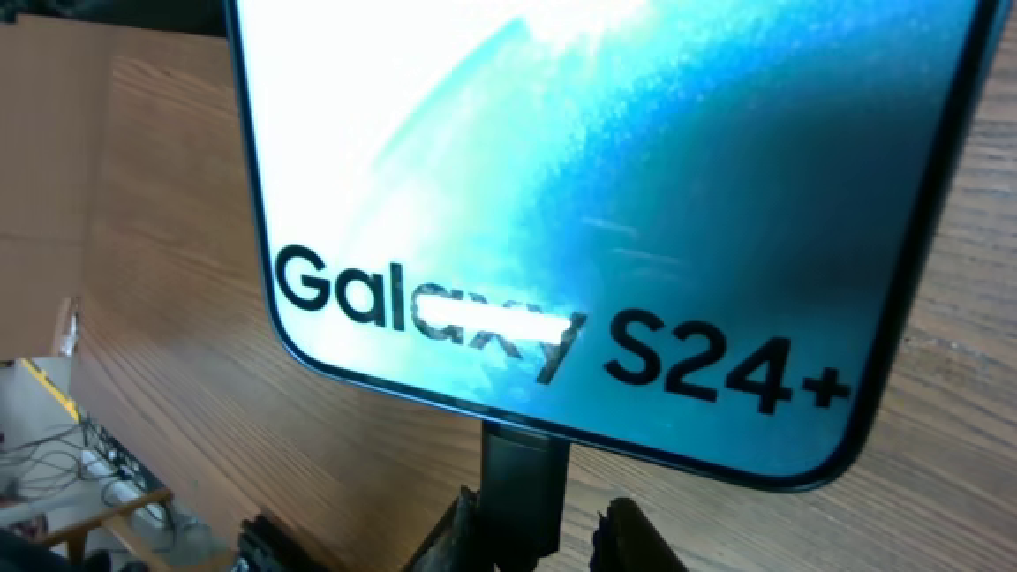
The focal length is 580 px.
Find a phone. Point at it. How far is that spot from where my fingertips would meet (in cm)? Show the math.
Where the fingertips would meet: at (558, 525), depth ~ 9.5 cm
Phone: at (597, 195), depth ~ 6.2 cm
Ahead = object depth - fingertip depth = 6.2 - 9.5 = -3.3 cm
Right of the fingertips ~ 0.4 cm
Down from the fingertips ~ -4.8 cm
Total distance = sqrt(ahead**2 + right**2 + down**2) = sqrt((-3.3)**2 + 0.4**2 + (-4.8)**2) = 5.8 cm
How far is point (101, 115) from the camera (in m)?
0.658
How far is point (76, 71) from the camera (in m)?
0.658
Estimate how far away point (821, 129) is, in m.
0.054
